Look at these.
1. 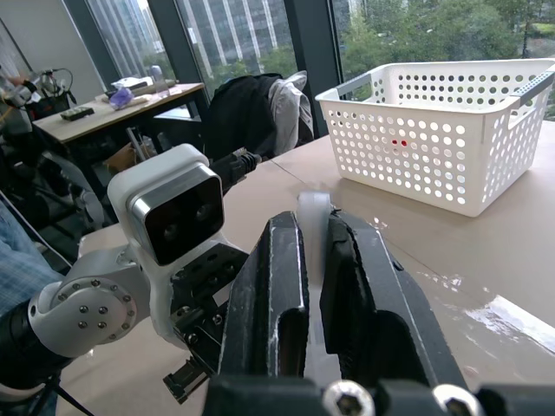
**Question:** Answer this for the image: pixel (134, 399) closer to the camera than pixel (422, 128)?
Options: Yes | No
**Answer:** Yes

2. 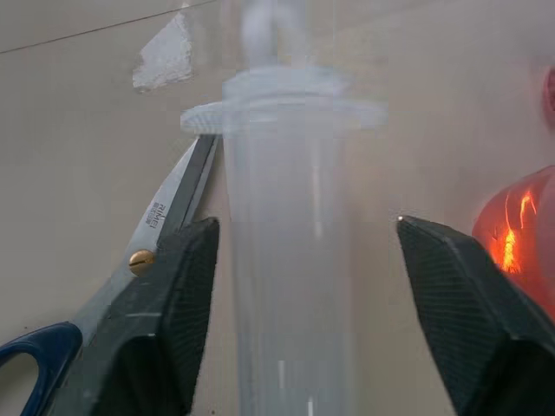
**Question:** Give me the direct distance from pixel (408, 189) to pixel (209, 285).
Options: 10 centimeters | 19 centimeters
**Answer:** 10 centimeters

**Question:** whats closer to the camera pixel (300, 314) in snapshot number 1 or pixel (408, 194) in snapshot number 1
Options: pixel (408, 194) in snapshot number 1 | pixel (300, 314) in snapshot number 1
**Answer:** pixel (300, 314) in snapshot number 1

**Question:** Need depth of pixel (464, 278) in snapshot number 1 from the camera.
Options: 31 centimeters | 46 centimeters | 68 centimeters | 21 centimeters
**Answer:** 31 centimeters

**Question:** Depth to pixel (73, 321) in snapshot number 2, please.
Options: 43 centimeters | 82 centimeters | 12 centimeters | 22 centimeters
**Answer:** 12 centimeters

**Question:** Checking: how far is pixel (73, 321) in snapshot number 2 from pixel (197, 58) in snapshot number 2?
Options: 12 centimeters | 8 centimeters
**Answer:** 12 centimeters

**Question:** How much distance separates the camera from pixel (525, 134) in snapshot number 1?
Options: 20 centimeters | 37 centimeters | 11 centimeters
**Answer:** 37 centimeters

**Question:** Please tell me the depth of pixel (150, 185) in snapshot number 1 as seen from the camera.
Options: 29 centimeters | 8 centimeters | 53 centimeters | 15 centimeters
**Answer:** 15 centimeters

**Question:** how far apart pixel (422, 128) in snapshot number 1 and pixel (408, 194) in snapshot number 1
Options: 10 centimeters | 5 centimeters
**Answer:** 10 centimeters

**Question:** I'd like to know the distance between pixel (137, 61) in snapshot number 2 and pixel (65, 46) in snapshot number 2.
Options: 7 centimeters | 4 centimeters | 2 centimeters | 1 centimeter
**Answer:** 4 centimeters

